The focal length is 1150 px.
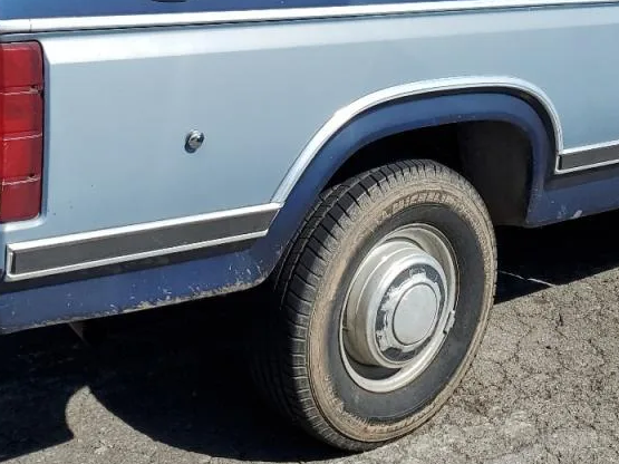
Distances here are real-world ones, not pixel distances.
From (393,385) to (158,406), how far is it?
760 mm

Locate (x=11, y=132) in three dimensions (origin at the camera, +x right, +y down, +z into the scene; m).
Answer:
(-0.63, -0.21, 2.43)

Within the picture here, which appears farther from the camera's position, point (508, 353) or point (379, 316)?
point (508, 353)

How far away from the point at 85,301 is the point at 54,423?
0.99m

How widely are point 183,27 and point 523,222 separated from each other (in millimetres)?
1577

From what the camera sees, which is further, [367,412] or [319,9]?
[367,412]

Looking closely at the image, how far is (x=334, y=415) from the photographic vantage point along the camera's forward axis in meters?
3.33

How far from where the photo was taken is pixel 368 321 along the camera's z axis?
3309 millimetres

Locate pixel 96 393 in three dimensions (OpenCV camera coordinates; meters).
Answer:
(-0.69, 0.52, 3.78)

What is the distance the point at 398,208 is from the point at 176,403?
3.41 ft

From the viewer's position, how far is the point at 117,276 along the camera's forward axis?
2753 millimetres

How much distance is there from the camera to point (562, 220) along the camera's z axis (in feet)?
12.8

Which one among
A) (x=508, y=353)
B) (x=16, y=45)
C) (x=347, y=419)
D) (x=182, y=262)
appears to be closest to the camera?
(x=16, y=45)

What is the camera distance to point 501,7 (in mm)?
3315

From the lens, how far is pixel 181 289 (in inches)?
113

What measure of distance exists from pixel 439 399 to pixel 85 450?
3.61 ft

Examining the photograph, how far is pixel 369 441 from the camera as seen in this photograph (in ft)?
11.4

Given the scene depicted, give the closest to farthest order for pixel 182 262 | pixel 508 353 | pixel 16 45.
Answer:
pixel 16 45, pixel 182 262, pixel 508 353

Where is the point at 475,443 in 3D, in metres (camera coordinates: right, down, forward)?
(0.52, 0.65, 3.62)

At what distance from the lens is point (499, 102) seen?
11.2 ft

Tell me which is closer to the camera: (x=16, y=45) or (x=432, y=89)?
(x=16, y=45)

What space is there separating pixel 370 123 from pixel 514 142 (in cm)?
71

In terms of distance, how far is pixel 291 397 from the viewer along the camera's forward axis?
3.25m
